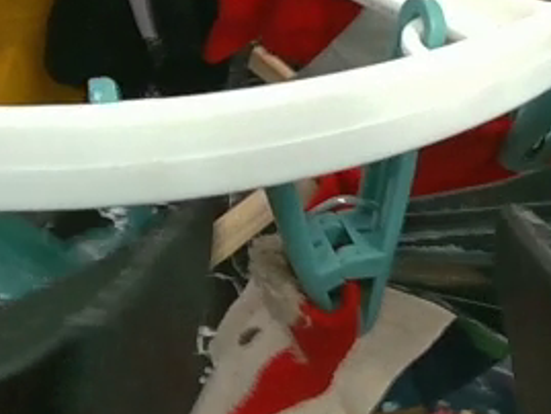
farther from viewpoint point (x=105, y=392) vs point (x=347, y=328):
point (x=347, y=328)
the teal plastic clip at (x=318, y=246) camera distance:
15.8 centimetres
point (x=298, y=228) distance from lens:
15.2 centimetres
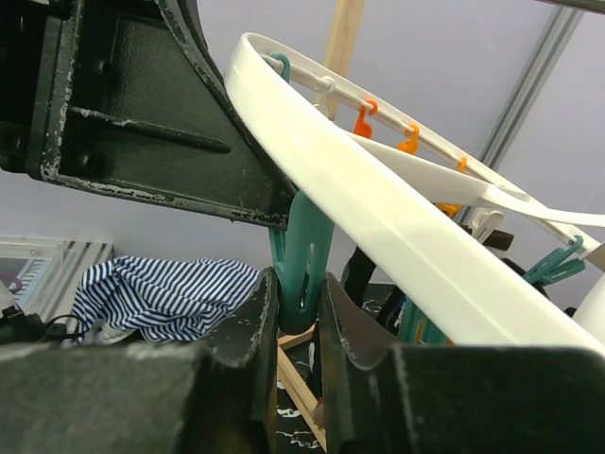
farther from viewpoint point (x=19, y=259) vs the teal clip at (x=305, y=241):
point (x=19, y=259)
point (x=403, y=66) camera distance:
62.1 centimetres
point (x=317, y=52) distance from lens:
59.2 centimetres
